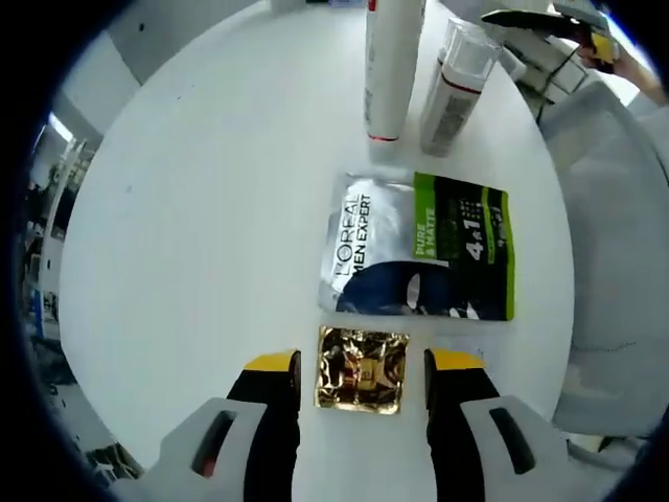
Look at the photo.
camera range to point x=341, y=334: 15 cm.
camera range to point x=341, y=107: 19 cm.
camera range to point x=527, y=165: 18 cm.
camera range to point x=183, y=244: 16 cm.
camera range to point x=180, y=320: 15 cm.
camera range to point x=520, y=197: 17 cm.
